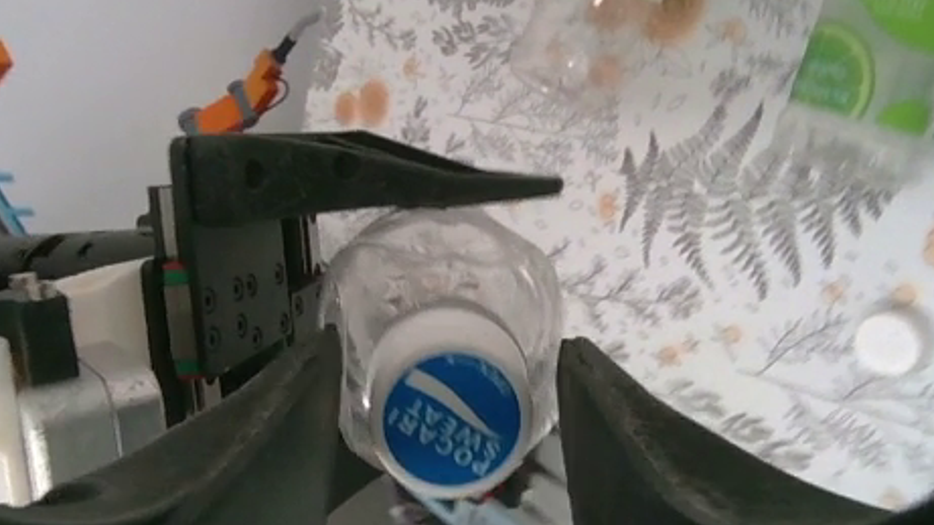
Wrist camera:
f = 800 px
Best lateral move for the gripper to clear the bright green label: left.
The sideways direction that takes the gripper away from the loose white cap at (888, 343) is left.
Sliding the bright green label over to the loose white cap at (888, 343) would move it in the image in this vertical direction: down.
